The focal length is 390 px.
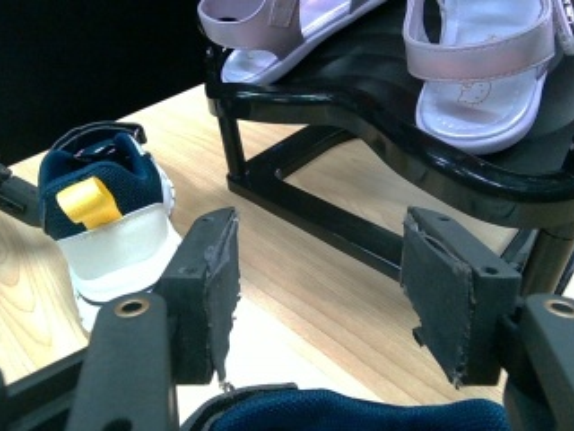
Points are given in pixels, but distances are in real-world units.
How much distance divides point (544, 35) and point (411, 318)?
6.32 inches

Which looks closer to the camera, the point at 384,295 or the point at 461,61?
the point at 461,61

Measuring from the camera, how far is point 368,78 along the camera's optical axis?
0.240 meters

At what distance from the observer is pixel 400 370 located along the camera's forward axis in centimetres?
21.1

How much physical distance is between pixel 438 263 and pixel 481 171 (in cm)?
10.3

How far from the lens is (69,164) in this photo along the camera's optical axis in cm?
24.8

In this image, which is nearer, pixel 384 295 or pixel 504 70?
pixel 504 70

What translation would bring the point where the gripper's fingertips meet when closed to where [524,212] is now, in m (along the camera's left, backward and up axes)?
(-0.090, -0.050, 0.007)

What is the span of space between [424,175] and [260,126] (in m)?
0.302

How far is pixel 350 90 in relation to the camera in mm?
230

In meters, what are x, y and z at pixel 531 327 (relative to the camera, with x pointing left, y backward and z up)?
(-0.040, -0.063, -0.018)

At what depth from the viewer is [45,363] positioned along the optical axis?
240 millimetres

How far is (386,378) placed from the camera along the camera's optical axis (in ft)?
0.685

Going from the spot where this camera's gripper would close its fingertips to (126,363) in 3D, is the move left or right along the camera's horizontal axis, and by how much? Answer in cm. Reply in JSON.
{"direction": "left", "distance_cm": 3.1}

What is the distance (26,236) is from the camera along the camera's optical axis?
1.131 ft

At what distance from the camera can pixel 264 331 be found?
0.789 ft

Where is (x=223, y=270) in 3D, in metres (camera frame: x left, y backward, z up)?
(0.013, -0.081, -0.011)

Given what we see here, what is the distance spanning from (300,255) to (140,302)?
0.731 feet

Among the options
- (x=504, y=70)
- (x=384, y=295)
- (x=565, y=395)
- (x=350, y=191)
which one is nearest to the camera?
(x=565, y=395)

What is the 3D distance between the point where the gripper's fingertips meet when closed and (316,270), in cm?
16.6

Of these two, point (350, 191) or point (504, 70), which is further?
point (350, 191)

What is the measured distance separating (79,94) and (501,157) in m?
1.108

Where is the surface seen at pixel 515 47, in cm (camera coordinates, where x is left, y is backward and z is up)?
(-8.4, -14.2, 6.2)

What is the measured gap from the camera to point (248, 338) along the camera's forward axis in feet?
0.781

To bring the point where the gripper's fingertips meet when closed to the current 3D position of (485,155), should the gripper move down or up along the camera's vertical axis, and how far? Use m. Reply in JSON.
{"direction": "up", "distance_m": 0.034}

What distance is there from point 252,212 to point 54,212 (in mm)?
153

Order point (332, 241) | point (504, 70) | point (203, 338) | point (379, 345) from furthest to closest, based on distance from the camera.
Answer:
point (332, 241)
point (379, 345)
point (504, 70)
point (203, 338)
